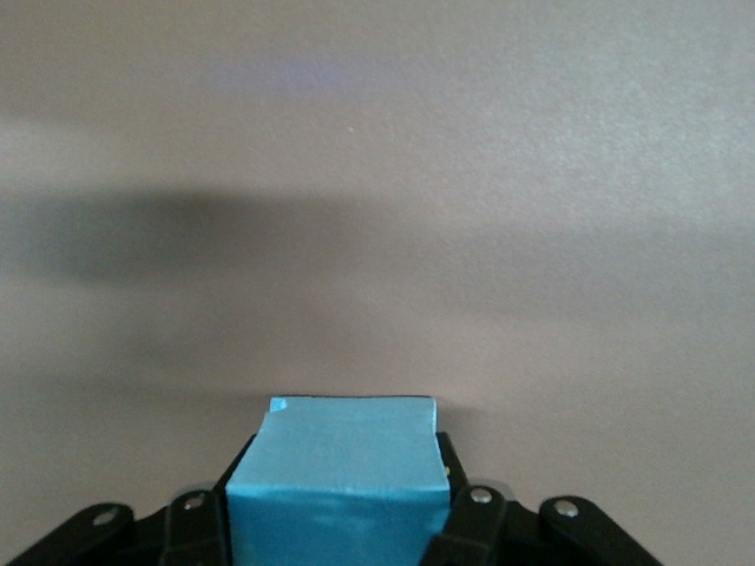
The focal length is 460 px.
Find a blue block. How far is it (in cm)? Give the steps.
Pixel: (339, 484)
Edge pixels: (229, 481), (446, 481)
Apparent size = 446 - 229 = 217 px
Actual size: about 5.8 cm
Distance from the camera = focal length * actual size / apparent size = 460 * 5.8 / 217 = 12.3 cm
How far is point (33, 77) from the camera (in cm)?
15.3
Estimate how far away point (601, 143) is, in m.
0.15
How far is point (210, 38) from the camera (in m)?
0.15
